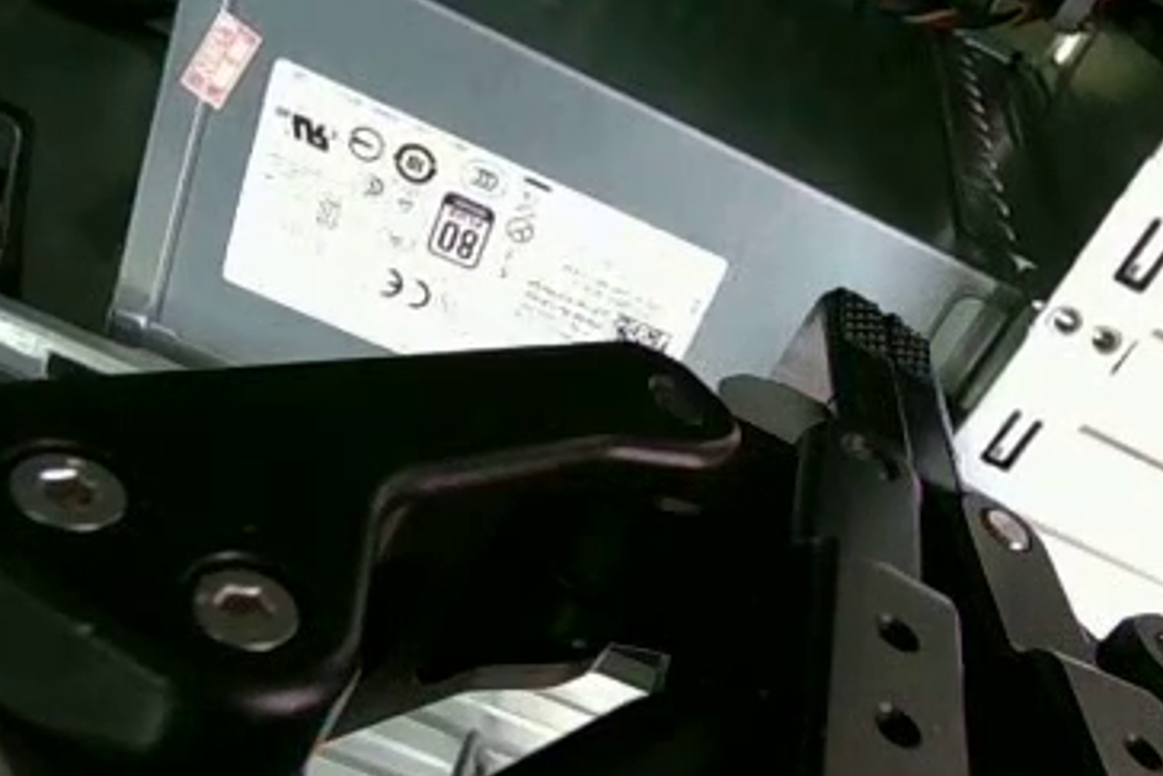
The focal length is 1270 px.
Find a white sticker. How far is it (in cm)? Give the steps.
Pixel: (397, 234)
Edge pixels: (247, 166), (661, 350)
Apparent size = √((661 - 247)² + (350 - 166)²) = 453 px
Real size ≈ 7.4 cm
Distance from the camera = focal length × real size / apparent size = 1270 × 7.4 / 453 = 20.7 cm
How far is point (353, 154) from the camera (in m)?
0.203
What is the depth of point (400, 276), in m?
0.214
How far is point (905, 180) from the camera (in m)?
0.224
